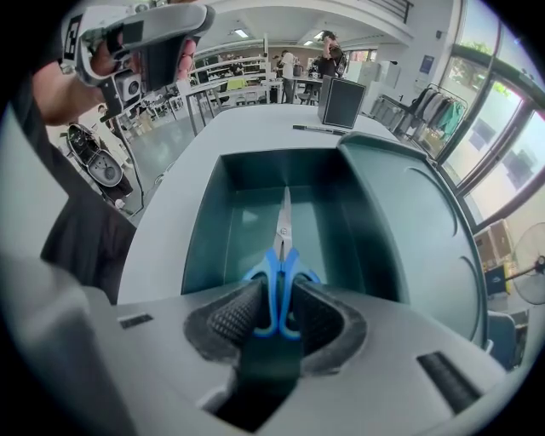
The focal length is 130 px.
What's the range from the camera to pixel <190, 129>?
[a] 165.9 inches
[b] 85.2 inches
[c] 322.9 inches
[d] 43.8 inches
[b]
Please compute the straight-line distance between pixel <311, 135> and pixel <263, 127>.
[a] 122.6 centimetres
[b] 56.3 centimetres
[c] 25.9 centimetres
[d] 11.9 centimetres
[d]
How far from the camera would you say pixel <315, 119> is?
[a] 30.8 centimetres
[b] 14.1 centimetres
[a]
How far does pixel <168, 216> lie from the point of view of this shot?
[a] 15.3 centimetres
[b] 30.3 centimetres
[a]
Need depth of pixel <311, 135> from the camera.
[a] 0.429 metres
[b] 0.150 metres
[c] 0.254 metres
[c]
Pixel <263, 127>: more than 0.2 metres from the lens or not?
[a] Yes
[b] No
[a]
